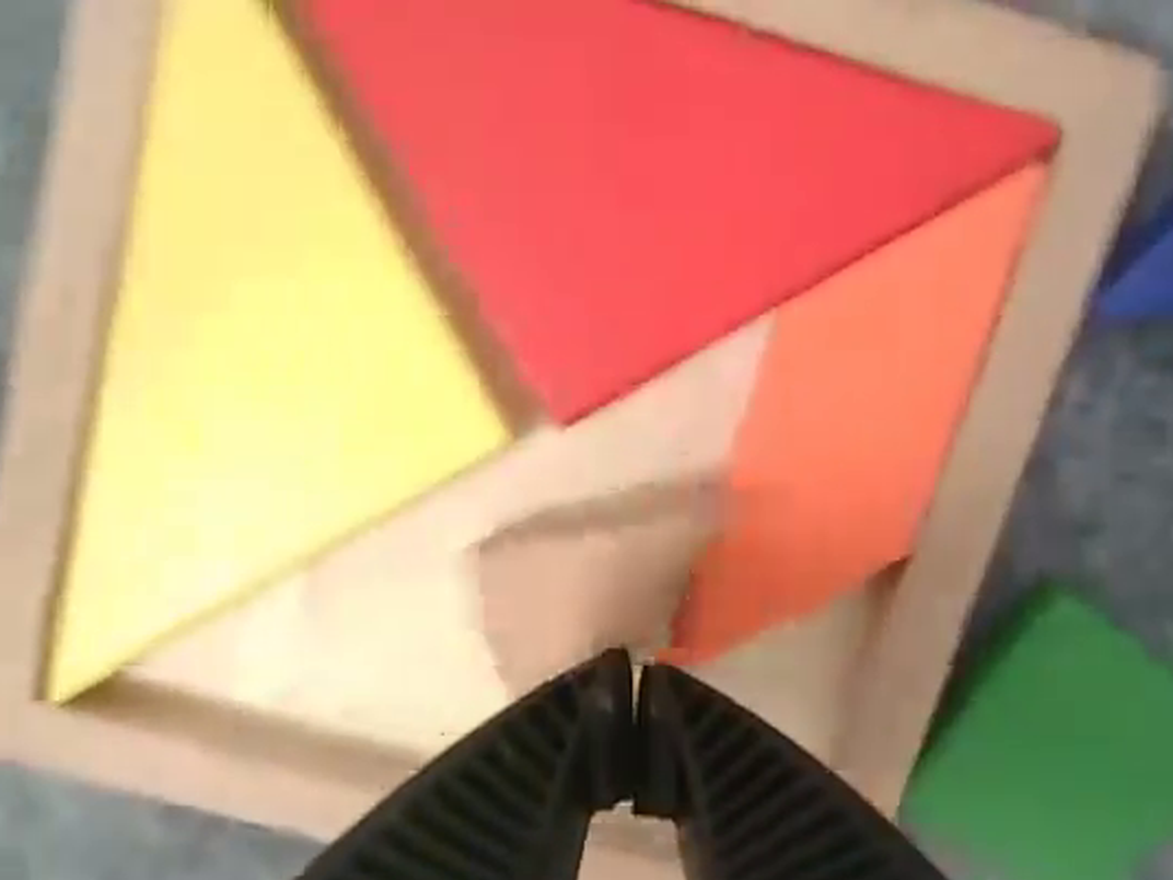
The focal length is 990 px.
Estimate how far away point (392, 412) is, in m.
0.126
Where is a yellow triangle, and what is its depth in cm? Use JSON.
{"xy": [252, 373], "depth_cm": 12.5}
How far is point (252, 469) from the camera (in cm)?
12.7
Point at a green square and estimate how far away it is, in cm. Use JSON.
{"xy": [1073, 743], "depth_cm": 13.5}
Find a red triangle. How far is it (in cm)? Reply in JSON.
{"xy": [646, 176], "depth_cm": 12.1}
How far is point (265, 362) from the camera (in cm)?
12.4
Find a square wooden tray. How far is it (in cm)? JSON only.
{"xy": [362, 627], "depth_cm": 13.7}
